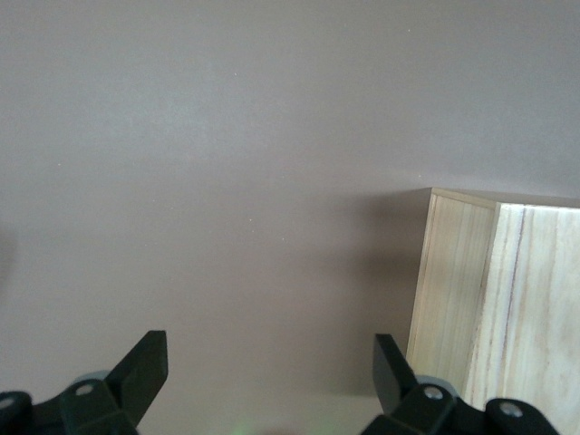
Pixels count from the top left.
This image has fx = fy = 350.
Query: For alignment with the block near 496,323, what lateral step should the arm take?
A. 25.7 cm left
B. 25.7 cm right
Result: B
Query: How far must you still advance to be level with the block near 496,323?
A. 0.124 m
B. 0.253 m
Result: B
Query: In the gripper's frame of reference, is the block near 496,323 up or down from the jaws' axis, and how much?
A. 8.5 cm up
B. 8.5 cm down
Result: B
